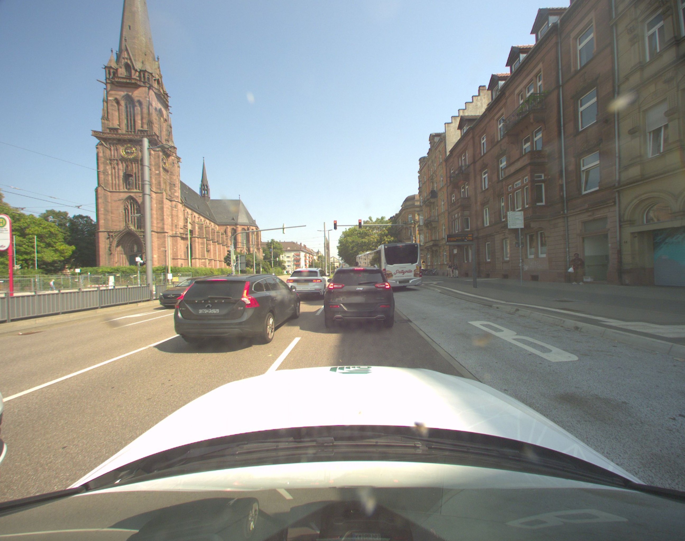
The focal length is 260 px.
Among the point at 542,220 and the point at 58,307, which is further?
the point at 542,220

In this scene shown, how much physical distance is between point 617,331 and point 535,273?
16.1 m

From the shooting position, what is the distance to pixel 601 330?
4.93 metres

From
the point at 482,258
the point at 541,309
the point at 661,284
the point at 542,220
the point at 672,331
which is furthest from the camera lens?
the point at 482,258

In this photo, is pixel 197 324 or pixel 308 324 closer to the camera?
pixel 197 324

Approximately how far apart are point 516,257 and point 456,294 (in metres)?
11.9

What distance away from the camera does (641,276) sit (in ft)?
40.0

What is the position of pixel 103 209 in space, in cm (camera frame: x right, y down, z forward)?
(-5221, -1256, 5485)

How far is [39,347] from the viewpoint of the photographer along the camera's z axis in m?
5.86

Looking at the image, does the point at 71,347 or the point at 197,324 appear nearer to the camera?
the point at 197,324

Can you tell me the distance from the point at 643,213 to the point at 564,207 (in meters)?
3.97

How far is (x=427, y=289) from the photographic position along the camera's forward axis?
1584 cm

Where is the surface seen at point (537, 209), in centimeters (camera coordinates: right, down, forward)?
(1246, -382, 1681)

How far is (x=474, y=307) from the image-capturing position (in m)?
8.85

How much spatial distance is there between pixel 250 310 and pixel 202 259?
244 feet

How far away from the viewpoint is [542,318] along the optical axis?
21.1 ft

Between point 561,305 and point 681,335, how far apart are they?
13.0ft

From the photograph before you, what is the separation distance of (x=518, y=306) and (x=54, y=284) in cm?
5826

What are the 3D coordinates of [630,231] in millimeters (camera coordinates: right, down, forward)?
(13587, -1761, 12309)

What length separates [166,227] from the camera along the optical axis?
63387mm

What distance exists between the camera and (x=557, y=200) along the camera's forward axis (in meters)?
16.2

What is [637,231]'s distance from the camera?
12.0 meters

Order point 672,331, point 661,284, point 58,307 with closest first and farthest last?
point 672,331
point 58,307
point 661,284
